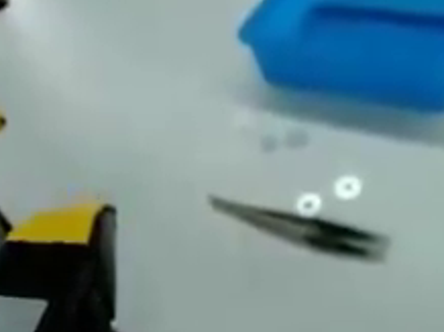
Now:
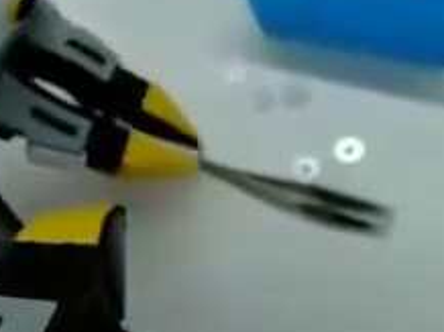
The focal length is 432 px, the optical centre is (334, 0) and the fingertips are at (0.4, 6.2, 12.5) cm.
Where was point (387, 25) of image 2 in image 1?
[382, 74]
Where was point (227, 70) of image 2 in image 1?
[233, 115]
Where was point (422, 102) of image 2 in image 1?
[415, 143]
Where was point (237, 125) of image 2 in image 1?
[243, 165]
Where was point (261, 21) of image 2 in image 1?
[265, 70]
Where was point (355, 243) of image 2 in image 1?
[355, 268]
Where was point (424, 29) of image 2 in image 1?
[415, 77]
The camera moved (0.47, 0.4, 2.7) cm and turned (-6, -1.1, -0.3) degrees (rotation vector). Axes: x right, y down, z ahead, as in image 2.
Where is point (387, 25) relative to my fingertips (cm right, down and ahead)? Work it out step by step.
In image 1: (382, 74)
Lens distortion: small
Corrected for the turn = (382, 74) rotated by (6, 1.1, 0.3) degrees = (390, 28)
Shift in x = 390 - 387 = 3 px, too small to triangulate
Depth by eye ≈ 27.0 cm
Right of the camera = (x - centre x) * depth / focal length = (387 - 334) * 27.0 / 432 = 3.3 cm
Down from the camera = (y - centre y) * depth / focal length = (25 - 0) * 27.0 / 432 = 1.6 cm
From the fingertips = (right, down, depth) - fingertips = (3.3, 1.6, 27.0) - (0.4, 6.2, 12.5) = (2.9, -4.6, 14.5) cm
Would the fingertips close on that exact spot? no
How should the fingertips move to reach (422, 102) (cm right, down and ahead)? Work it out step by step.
In image 1: (415, 143)
Lens distortion: small
Corrected for the turn = (415, 143) rotated by (6, 1.1, 0.3) degrees = (421, 95)
Shift in y = 95 - 102 = -7 px, too small to triangulate
Depth by eye ≈ 25.9 cm
Right of the camera ≈ 5.5 cm
Down from the camera ≈ 6.3 cm
From the fingertips = (right, down, depth) - fingertips = (5.5, 6.3, 25.9) - (0.4, 6.2, 12.5) = (5.1, 0.1, 13.4) cm
Would the fingertips close on that exact spot? no
